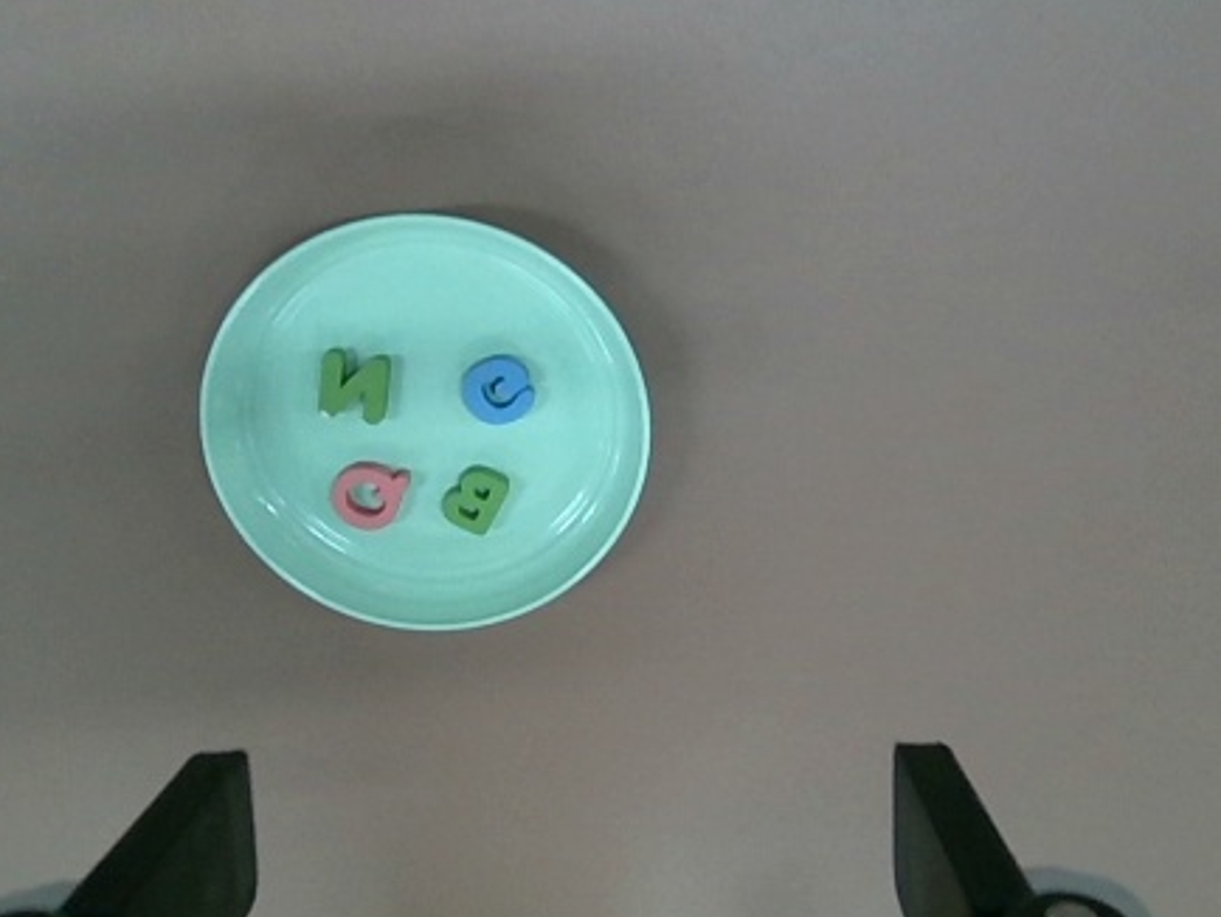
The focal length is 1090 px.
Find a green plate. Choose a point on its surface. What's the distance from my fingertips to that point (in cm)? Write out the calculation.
Where the fingertips would meet: at (573, 766), depth ≈ 16.4 cm
Green plate: at (443, 296), depth ≈ 48.6 cm
Forward = object depth - fingertip depth = 48.6 - 16.4 = 32.2 cm
Right of the fingertips ≈ -7.9 cm
Down from the fingertips ≈ -9.2 cm
Straight-line distance = sqrt(forward^2 + right^2 + down^2) = sqrt(32.2^2 + (-7.9)^2 + (-9.2)^2) = 34.4 cm
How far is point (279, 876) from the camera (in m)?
0.59
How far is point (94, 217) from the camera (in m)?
0.47
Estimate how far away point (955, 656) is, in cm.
56.1
